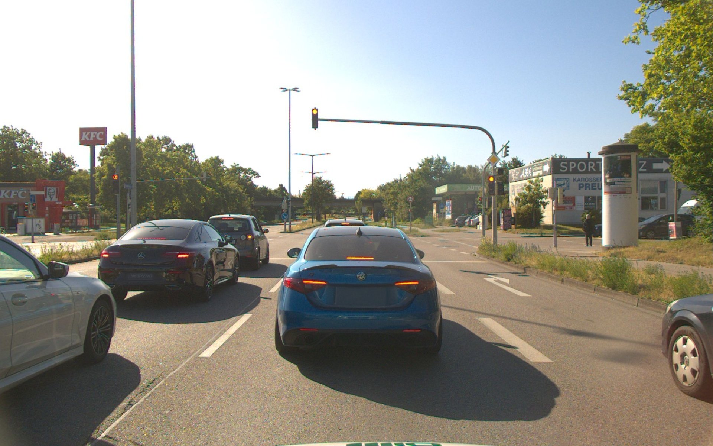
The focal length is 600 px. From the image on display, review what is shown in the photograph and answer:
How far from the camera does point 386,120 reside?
86.2 feet

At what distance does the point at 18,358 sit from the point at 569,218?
5710 cm

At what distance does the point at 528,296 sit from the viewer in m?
12.5

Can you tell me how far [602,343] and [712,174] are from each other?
1228cm

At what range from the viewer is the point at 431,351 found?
6773mm

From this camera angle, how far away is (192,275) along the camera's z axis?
10210 mm

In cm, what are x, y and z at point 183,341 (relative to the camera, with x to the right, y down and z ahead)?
(-219, 143, 735)

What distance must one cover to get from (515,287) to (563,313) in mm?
3894

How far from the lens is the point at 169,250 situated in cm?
1016

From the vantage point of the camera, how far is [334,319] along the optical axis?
237 inches

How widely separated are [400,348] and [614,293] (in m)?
7.38

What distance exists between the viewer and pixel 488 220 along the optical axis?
203 ft

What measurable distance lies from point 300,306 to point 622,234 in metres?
21.0

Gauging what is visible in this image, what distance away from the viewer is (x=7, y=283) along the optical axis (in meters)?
4.64

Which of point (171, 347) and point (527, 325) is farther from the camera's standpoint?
point (527, 325)

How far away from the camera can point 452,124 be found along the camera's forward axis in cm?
2633

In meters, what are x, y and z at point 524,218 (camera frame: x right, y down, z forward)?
(15.24, -0.08, 56.38)

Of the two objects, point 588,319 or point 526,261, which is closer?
point 588,319

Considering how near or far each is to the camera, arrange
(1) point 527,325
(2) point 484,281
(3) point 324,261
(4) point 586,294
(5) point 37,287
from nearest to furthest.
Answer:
(5) point 37,287
(3) point 324,261
(1) point 527,325
(4) point 586,294
(2) point 484,281

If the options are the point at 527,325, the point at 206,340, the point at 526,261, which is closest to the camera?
the point at 206,340

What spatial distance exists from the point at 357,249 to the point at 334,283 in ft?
1.37

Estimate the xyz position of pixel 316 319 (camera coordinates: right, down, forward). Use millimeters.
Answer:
(-461, 973, 6100)

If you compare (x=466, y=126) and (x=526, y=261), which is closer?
(x=526, y=261)
